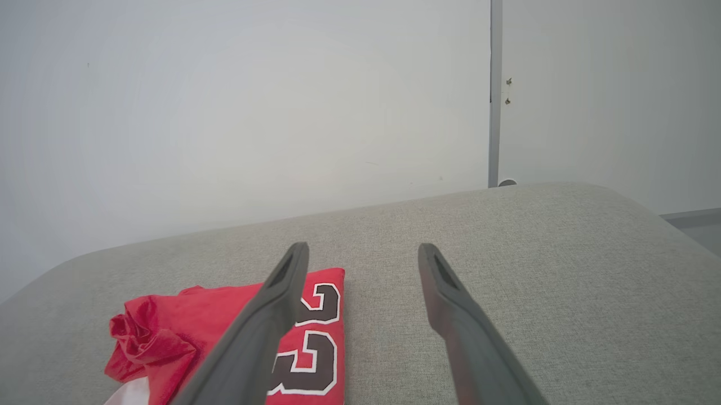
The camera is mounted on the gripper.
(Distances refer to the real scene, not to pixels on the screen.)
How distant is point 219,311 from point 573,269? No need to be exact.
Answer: around 13 in
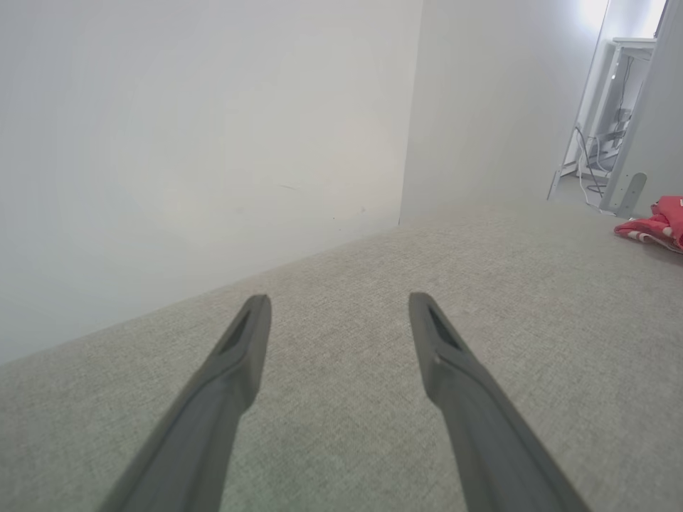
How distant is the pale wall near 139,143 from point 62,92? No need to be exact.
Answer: around 3 in
